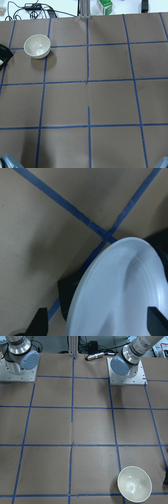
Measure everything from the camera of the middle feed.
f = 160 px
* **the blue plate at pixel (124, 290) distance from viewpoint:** 0.211 m
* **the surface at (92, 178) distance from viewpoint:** 0.203 m
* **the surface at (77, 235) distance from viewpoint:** 0.217 m
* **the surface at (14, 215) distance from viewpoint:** 0.194 m
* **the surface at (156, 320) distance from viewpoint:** 0.126 m
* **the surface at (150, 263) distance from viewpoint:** 0.207 m
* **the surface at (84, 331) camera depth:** 0.167 m
